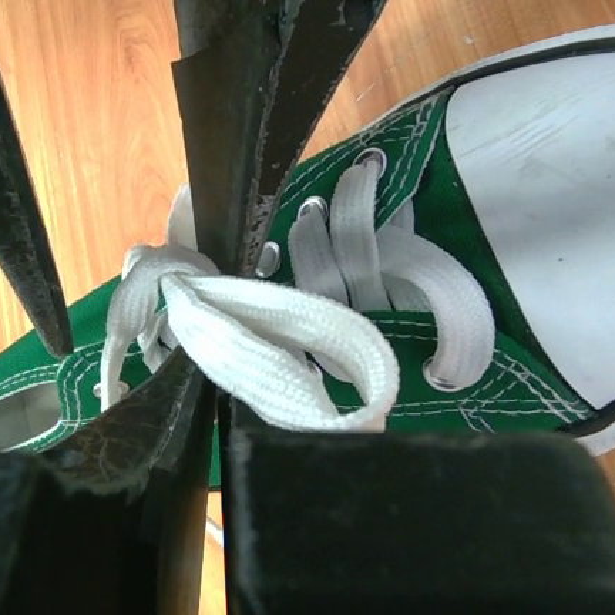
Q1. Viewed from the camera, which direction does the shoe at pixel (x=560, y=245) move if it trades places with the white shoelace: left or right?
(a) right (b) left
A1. (b) left

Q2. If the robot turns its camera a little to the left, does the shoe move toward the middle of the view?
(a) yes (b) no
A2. (b) no

